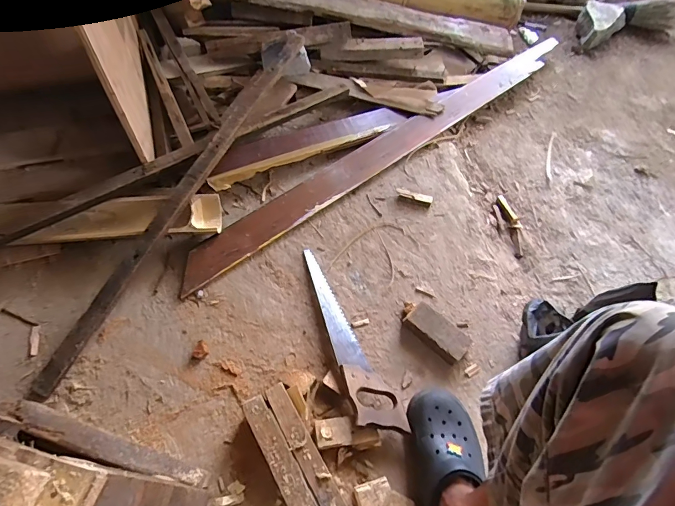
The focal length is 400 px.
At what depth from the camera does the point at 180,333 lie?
804 mm

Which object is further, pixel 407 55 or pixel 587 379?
pixel 407 55

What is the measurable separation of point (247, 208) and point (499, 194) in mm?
660

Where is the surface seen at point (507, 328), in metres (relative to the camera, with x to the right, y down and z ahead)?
(0.364, 0.161, 0.861)

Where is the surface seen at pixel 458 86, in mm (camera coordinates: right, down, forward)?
(369, -507, 1223)

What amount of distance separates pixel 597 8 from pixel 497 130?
2.174 ft

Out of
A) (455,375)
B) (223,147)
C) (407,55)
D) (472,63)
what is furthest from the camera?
(472,63)

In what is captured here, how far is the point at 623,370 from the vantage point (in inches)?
13.44

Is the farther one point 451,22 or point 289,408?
point 451,22

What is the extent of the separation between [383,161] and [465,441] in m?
0.679

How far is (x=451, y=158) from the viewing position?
43.57 inches

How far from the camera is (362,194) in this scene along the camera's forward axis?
3.338ft

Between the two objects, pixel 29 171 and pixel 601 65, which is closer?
pixel 29 171

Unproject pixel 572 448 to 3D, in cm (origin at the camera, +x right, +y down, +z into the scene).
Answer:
(21.4, 17.9, 36.7)

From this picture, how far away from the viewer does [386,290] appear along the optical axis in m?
0.883

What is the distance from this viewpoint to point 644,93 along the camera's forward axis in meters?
1.334

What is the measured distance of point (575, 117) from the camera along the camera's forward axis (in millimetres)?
1259

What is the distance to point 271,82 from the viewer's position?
39.54 inches

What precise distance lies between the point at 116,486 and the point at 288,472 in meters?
0.320

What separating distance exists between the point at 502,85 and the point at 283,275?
2.956 feet

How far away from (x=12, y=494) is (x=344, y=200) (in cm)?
81.7

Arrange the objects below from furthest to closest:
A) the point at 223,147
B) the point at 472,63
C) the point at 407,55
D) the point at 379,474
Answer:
the point at 472,63
the point at 407,55
the point at 223,147
the point at 379,474

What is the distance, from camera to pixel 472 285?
2.947 feet
